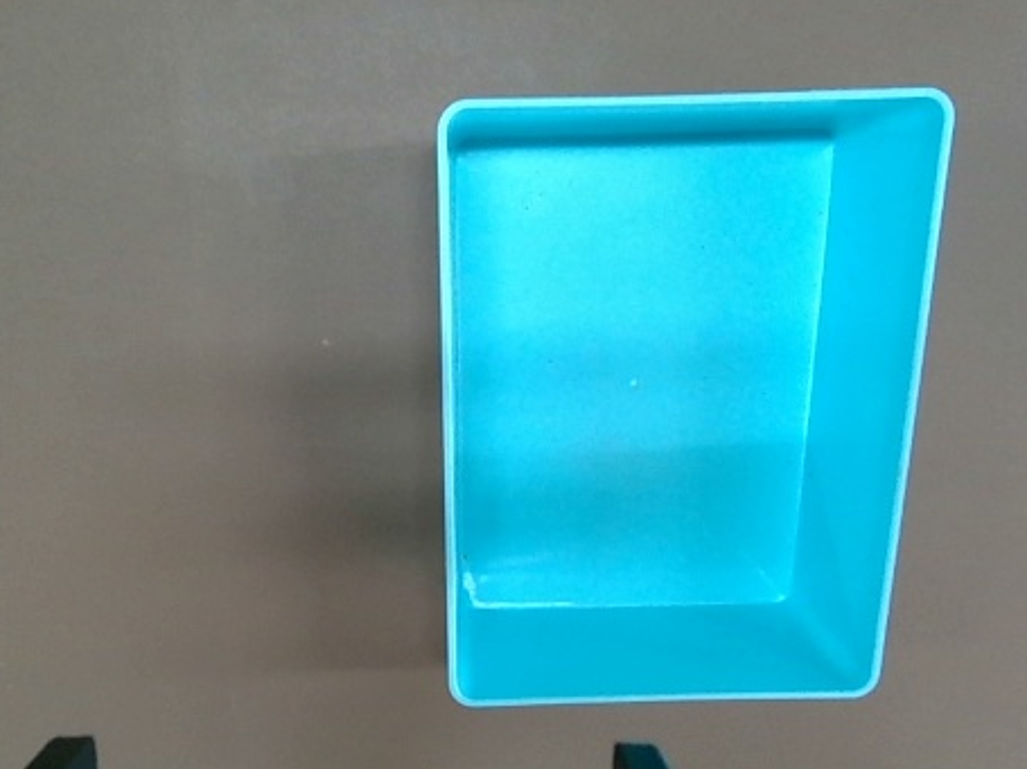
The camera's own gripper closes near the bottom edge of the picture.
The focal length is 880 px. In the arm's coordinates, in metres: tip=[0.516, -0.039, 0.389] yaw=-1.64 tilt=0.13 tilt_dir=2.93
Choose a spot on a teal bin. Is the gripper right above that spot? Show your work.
Teal bin: at (689, 280)
Going straight down, the gripper lands at: (408, 390)
Offset right in the image: about 0.170 m
Offset up in the image: about 0.067 m
Image right, in the arm's axes = (cos(yaw), sin(yaw)) = (cos(-1.64), sin(-1.64)) = (-0.069, -0.998)
Image up, in the arm's axes = (-sin(yaw), cos(yaw)) = (0.998, -0.069)
Move = offset right * image right + offset up * image up = 0.170 * (-0.069, -0.998) + 0.067 * (0.998, -0.069) = (0.055, -0.174) m
Goal = tip + move = (0.516, -0.039) + (0.055, -0.174) = (0.571, -0.213) m
Distance to move = sqrt(0.055^2 + (-0.174)^2) = 0.182 m
Lined up (within 0.02 m)? 0.182 >= 0.02, so no
